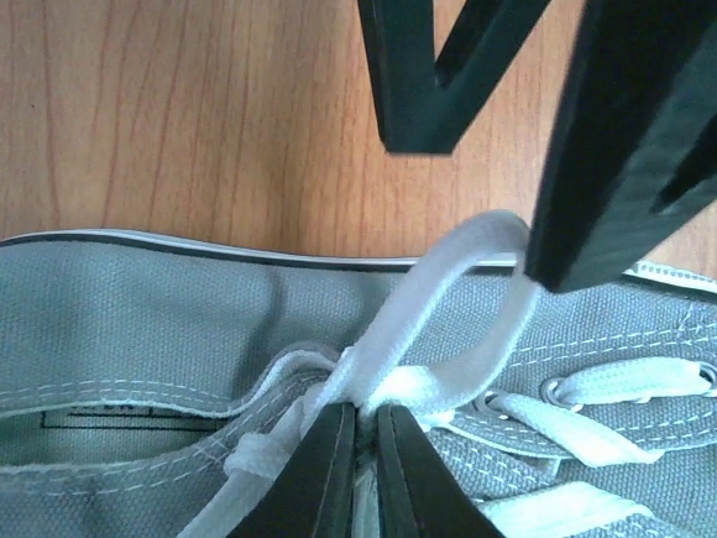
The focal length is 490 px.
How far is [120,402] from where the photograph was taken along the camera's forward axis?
0.096m

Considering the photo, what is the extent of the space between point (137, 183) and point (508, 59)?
0.106 meters

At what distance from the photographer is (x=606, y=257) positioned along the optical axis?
6.0cm

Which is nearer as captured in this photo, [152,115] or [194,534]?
[194,534]

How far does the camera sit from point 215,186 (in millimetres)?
142

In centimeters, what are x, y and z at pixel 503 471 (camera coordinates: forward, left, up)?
(9.8, -2.9, -4.1)

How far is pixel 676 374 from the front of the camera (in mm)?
109

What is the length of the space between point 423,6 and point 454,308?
66 mm

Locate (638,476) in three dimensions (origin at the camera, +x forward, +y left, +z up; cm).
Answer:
(10.3, -6.0, -4.5)

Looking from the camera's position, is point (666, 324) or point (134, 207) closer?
point (666, 324)

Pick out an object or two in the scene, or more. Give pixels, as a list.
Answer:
- white lace (398,320)

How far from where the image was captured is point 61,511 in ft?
0.277

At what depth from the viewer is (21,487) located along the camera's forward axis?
0.274ft

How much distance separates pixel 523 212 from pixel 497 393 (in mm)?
64

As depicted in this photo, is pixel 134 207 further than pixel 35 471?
Yes

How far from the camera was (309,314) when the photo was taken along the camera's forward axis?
11.1 cm

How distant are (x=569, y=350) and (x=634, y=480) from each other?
0.030 meters

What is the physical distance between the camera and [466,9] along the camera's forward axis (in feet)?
0.295
